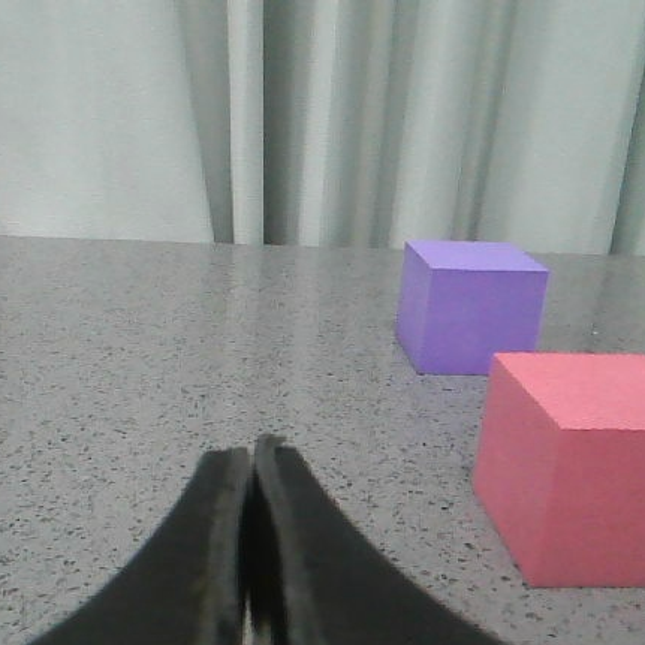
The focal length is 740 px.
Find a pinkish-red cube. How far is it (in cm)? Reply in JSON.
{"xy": [600, 470], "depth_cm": 22.8}
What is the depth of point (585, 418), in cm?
22.9
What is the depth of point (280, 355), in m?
0.421
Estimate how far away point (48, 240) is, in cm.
64.4
